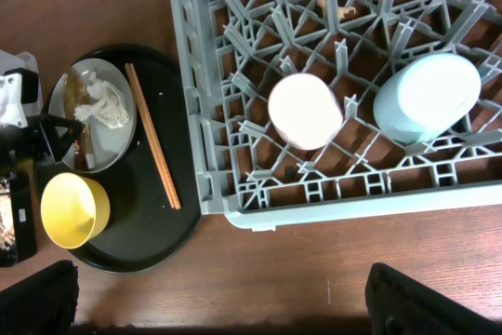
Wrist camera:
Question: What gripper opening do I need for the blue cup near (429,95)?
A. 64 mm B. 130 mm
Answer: A.

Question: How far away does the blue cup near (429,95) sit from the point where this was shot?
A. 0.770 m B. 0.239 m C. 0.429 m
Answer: B.

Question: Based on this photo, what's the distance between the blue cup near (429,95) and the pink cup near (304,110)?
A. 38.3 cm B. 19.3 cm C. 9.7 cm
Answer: C.

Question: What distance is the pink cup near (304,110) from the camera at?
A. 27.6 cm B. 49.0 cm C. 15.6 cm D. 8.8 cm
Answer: A.

